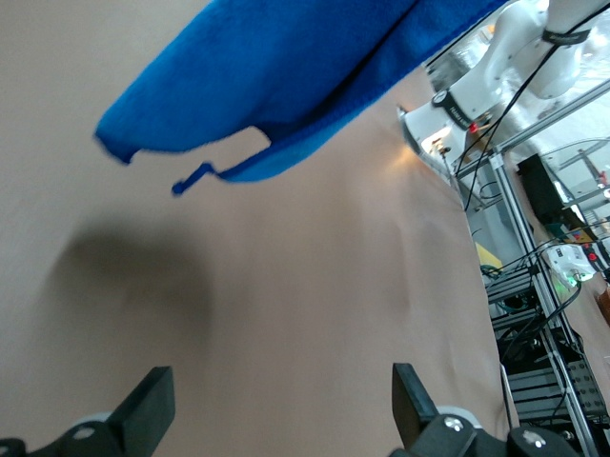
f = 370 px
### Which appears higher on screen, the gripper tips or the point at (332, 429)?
the gripper tips

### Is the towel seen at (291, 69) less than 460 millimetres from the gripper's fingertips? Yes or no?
yes

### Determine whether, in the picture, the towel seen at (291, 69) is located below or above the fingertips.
above

